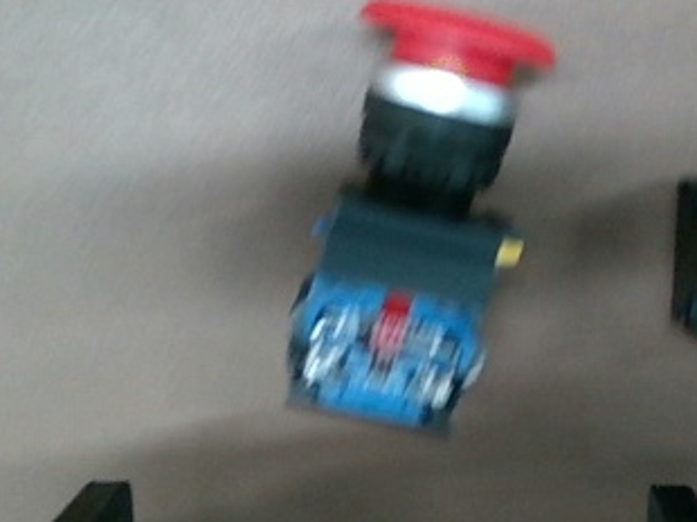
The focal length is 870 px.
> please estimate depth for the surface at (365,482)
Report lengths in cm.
Roughly 19.7 cm from the viewpoint.
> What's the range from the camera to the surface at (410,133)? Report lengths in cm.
Somewhere near 16.0 cm.
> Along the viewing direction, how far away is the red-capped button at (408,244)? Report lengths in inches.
Roughly 6.4 in.
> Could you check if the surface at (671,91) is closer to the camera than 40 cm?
Yes.
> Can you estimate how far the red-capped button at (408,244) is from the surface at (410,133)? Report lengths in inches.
Estimated: 0.8 in.
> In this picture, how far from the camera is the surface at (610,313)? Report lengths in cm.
I'd estimate 19.0 cm.
